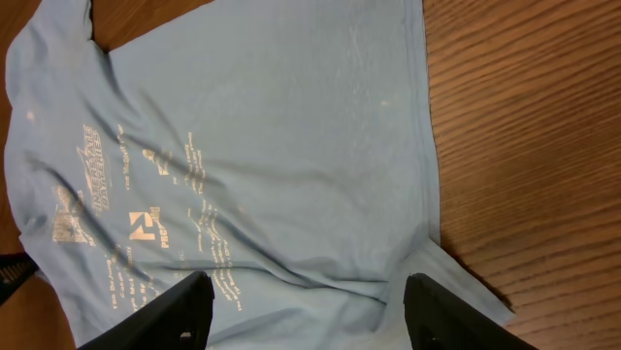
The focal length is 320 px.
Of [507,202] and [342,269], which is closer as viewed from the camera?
[507,202]

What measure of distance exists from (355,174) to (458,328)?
0.235 metres

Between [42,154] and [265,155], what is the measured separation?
1.312ft

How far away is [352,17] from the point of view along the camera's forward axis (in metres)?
0.287

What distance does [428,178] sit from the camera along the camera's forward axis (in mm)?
271

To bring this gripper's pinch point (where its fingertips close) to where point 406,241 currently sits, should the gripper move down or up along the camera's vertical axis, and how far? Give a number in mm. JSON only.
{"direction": "down", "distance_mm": 26}

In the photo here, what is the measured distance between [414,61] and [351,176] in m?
0.114

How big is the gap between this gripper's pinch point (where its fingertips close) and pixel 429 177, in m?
0.207

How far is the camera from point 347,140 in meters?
0.296

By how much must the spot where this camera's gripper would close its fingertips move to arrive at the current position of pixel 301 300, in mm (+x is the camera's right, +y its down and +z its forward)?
(-6, 97, 233)

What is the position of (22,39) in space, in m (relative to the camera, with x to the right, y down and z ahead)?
(-0.441, -0.208, 0.484)

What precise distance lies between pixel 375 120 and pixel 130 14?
13.48 inches

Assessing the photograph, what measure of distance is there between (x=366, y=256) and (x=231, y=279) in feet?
0.530

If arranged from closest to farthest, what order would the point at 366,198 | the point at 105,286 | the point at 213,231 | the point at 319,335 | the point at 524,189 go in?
the point at 524,189 < the point at 366,198 < the point at 319,335 < the point at 213,231 < the point at 105,286

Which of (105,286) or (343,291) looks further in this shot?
(105,286)

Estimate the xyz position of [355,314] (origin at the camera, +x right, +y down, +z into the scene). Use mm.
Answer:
(47, 137, 306)

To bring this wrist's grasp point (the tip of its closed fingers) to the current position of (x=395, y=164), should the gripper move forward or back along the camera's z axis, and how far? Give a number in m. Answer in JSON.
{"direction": "forward", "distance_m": 0.186}

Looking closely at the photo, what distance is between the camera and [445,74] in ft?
0.850

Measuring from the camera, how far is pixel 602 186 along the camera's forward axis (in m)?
0.225

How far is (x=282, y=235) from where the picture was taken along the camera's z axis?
330 mm

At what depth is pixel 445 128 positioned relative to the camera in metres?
0.262

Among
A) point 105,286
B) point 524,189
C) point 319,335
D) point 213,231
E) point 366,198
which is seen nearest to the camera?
point 524,189

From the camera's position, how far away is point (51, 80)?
46.4 centimetres

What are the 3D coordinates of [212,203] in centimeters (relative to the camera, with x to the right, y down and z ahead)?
(-10.9, 3.5, 36.3)

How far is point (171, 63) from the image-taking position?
0.373 meters

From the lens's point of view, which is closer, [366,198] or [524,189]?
[524,189]

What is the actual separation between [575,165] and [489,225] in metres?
0.073
